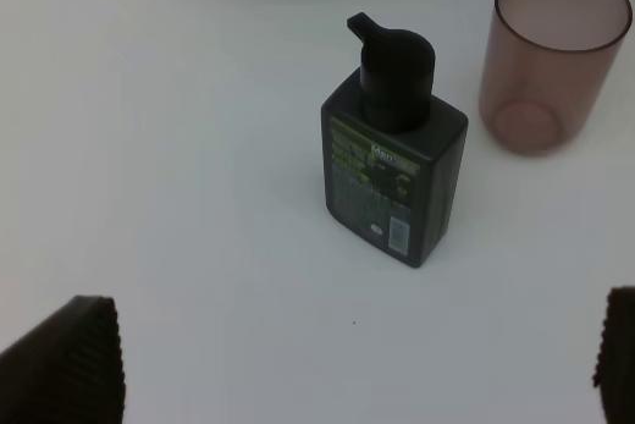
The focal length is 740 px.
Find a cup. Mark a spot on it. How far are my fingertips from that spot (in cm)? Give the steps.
Where the fingertips would meet: at (358, 314), depth ≈ 12.4 cm
Cup: at (552, 58), depth ≈ 36.2 cm
Forward = object depth - fingertip depth = 36.2 - 12.4 = 23.8 cm
Right of the fingertips ≈ 10.1 cm
Down from the fingertips ≈ -6.7 cm
Total distance = √(forward² + right² + down²) = √(23.8² + 10.1² + (-6.7)²) = 26.7 cm
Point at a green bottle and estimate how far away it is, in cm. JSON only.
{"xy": [393, 160], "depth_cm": 33.0}
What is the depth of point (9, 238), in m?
0.417
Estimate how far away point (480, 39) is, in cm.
50.7
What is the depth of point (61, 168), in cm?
44.7
